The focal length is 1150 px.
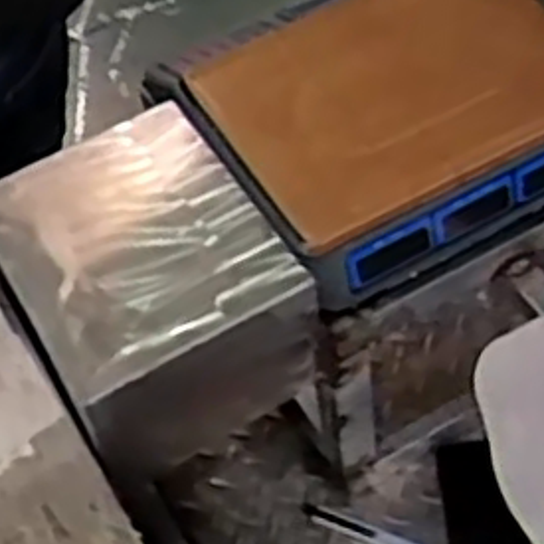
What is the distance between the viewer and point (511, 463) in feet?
1.456

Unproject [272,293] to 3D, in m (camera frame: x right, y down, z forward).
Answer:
(0.000, 0.016, 0.878)

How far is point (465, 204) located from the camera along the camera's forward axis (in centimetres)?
96.5

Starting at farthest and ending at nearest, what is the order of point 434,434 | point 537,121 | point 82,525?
point 434,434
point 537,121
point 82,525

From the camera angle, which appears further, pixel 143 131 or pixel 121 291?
pixel 143 131

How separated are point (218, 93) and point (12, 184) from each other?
0.629 ft

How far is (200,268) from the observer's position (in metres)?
0.897

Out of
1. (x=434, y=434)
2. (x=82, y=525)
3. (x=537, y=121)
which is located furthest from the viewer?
(x=434, y=434)

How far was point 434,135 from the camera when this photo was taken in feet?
3.133

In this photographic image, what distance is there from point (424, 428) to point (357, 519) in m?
0.123

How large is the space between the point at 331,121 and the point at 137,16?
168.3cm

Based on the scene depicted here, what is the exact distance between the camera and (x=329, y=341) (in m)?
0.962

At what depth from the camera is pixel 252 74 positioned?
1.006m

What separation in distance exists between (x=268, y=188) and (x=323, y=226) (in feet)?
0.201

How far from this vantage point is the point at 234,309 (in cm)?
87.1

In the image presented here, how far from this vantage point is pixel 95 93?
7.797ft

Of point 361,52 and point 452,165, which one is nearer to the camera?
point 452,165

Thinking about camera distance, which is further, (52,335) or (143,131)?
(143,131)

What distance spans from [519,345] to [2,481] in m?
0.550

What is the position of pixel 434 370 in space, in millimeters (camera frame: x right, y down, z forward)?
(181, 110, 1293)

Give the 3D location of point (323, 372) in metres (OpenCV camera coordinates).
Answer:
(0.045, 0.087, 1.002)

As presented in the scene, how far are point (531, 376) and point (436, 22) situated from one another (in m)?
0.644

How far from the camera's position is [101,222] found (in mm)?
942
